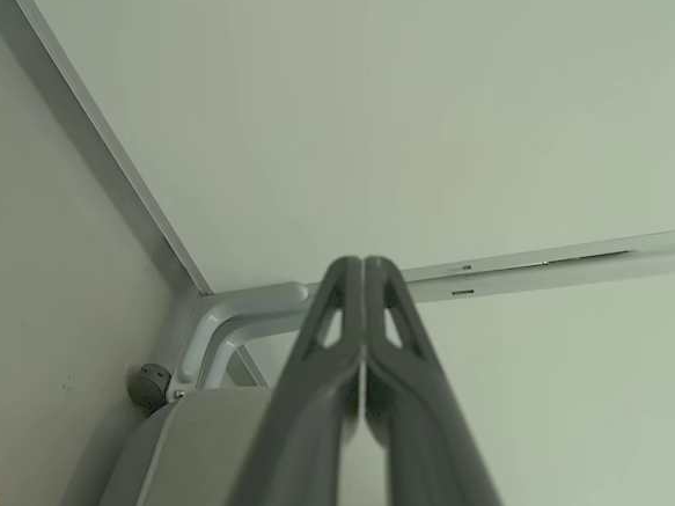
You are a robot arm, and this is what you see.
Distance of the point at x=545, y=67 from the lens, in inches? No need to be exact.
The point at x=545, y=67 sits about 24in away.
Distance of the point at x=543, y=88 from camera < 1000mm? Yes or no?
yes
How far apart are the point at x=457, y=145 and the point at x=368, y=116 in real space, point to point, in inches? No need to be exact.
5in or so.
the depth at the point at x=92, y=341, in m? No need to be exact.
That's 0.72m.
